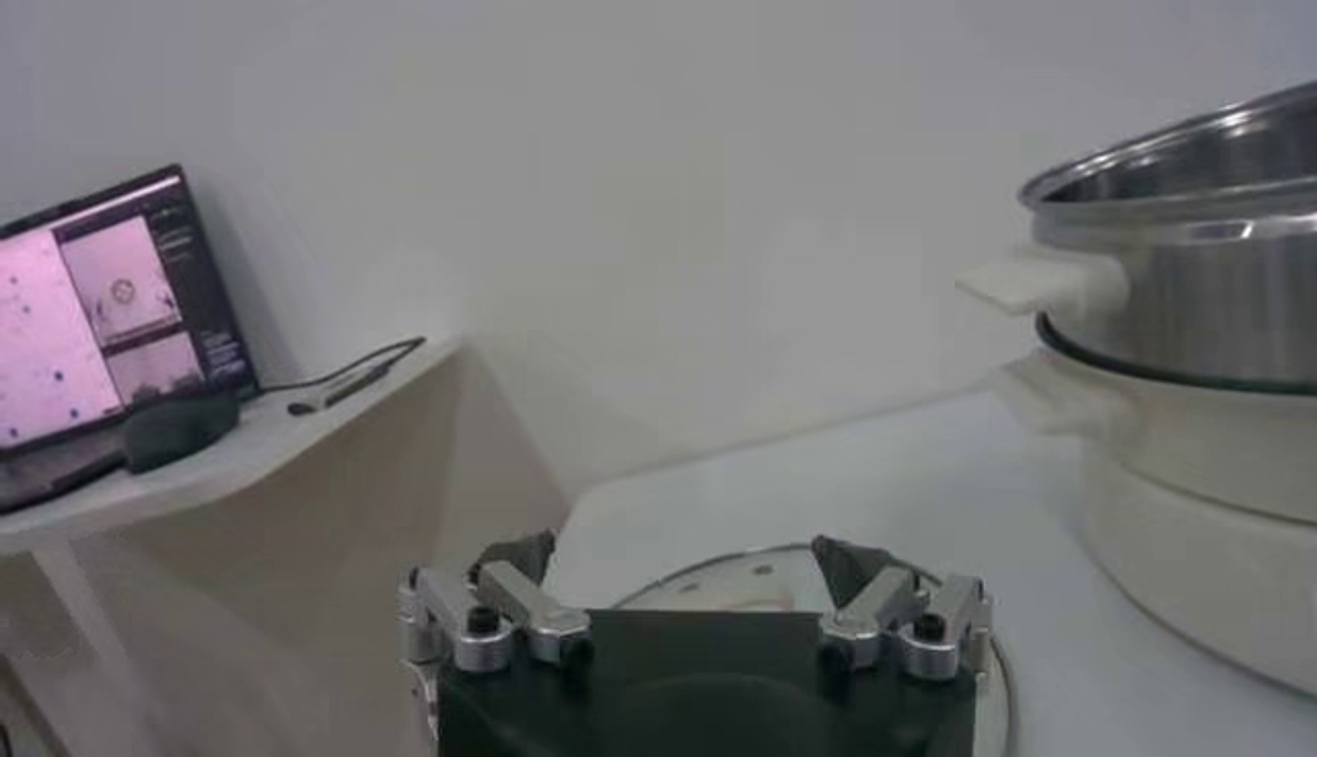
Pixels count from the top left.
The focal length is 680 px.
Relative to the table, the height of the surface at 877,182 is 21.8cm.
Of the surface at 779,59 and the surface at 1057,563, the surface at 1057,563 is lower.
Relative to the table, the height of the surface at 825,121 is 28.7cm.
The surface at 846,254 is 16.2cm above the table.
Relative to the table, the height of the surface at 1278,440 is 13.2cm.
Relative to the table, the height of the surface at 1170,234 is 21.2cm.
